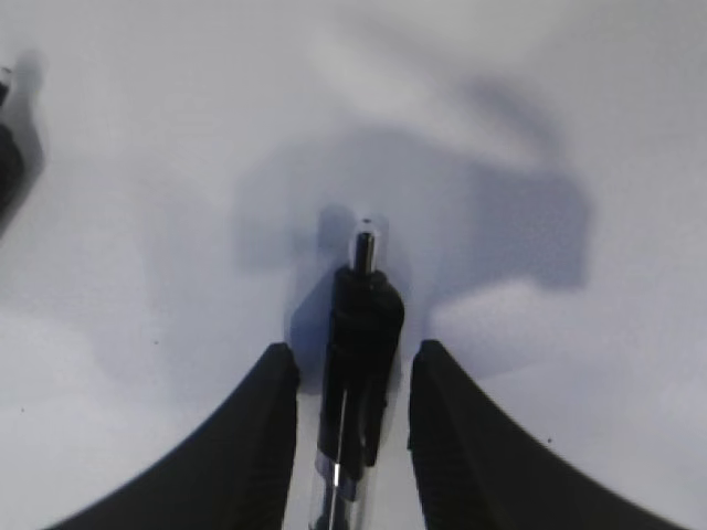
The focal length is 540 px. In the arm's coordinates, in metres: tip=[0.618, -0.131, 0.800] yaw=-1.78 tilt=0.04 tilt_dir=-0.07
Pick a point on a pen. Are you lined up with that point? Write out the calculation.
Pen: at (355, 366)
Going straight down, the gripper lands at: (350, 357)
Error right in the image ~ 0.001 m
Error up in the image ~ 0.001 m
Image right, in the arm's axes = (cos(yaw), sin(yaw)) = (cos(-1.78), sin(-1.78)) = (-0.208, -0.978)
Image up, in the arm's axes = (-sin(yaw), cos(yaw)) = (0.978, -0.208)
Move = error right * image right + error up * image up = 0.001 * (-0.208, -0.978) + 0.001 * (0.978, -0.208) = (0.001, -0.001) m
Target = tip + move = (0.618, -0.131) + (0.001, -0.001) = (0.619, -0.132) m
Length of the move = sqrt(0.001**2 + (-0.001)**2) = 0.001 m
Lined up (within 0.02 m)? 0.001 < 0.02, so yes
